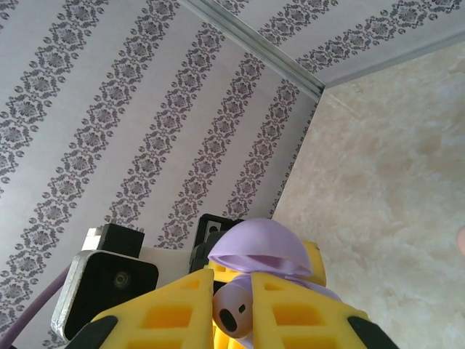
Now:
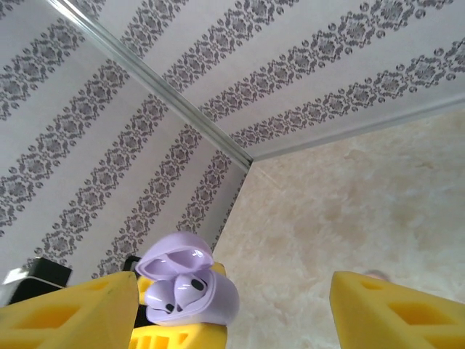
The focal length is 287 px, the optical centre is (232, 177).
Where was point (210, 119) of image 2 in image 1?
[272, 43]
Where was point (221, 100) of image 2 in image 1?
[284, 17]
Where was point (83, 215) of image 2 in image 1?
[153, 160]
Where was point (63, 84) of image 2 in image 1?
[114, 25]
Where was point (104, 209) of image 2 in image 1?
[171, 152]
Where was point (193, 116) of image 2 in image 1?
[253, 42]
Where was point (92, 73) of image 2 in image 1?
[141, 7]
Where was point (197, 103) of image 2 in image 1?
[256, 26]
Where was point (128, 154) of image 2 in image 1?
[188, 94]
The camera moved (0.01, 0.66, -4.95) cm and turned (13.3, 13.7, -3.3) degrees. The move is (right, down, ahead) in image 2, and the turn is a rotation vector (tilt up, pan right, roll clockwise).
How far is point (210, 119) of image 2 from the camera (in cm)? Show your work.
Match in image 1: (272, 43)
Lens distortion: small
Corrected for the turn = (272, 43) rotated by (-13.3, -13.7, 3.3) degrees = (208, 119)
Disparity in x = 208 - 210 = -2 px, too small to triangulate
Depth ≈ 89.5 cm
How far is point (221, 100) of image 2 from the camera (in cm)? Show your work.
Match in image 1: (284, 17)
Lens distortion: small
Corrected for the turn = (284, 17) rotated by (-13.3, -13.7, 3.3) degrees = (219, 98)
Disparity in x = 219 - 221 = -2 px, too small to triangulate
Depth ≈ 79.7 cm
